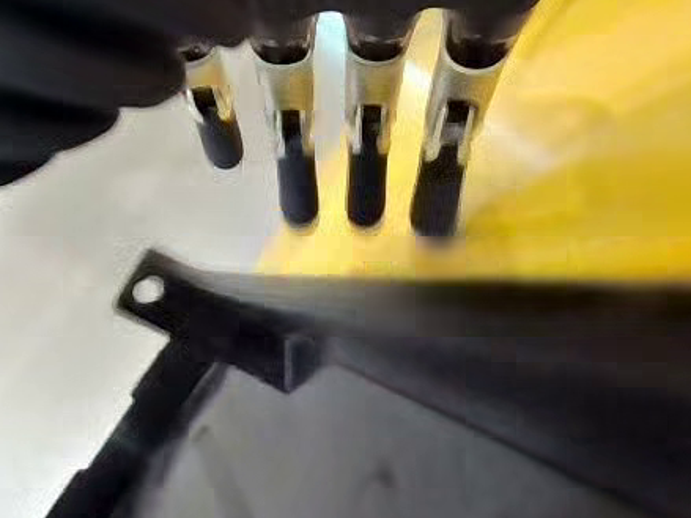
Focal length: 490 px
I'm checking: the point at (159,19) further than 8 cm from the camera? Reply YES or NO. -> NO
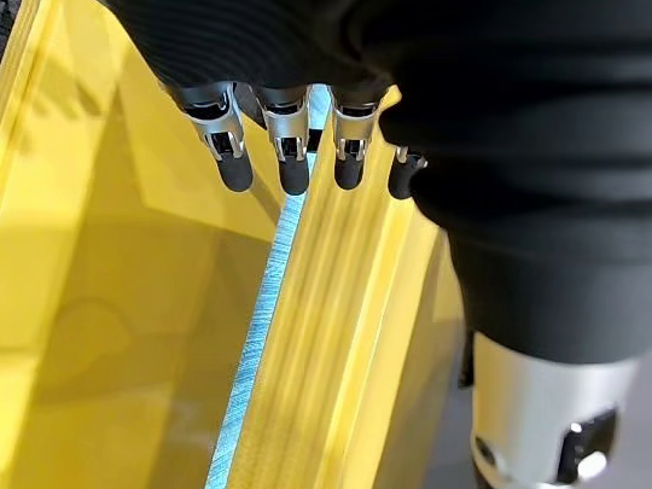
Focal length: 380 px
I'm checking: the point at (122,355) further than 60 cm from the camera? Reply YES or NO. -> NO
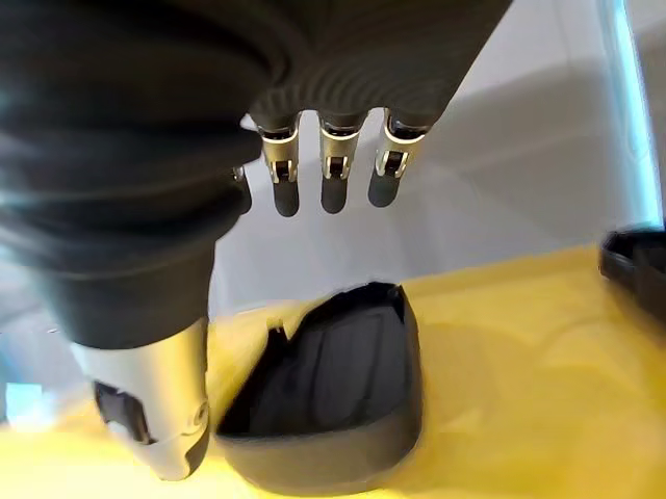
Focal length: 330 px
I'm checking: the point at (62,278) further than 4 cm from the camera? Reply YES or NO. -> YES
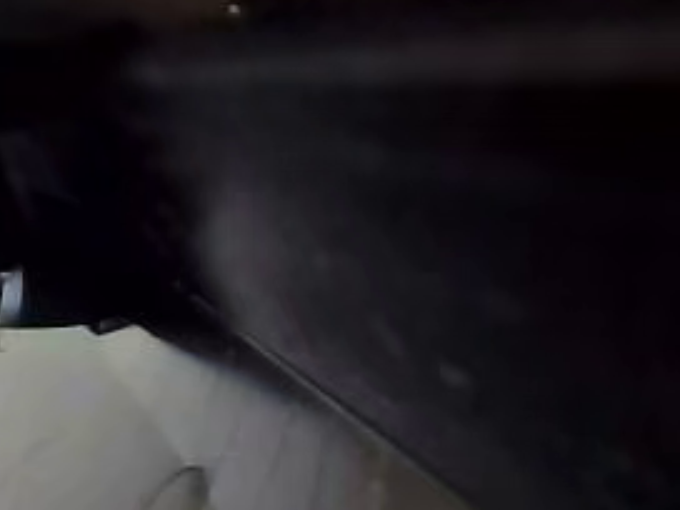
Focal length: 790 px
I'm checking: the point at (376,306) further than 10 cm from the camera? Reply YES or NO. -> NO
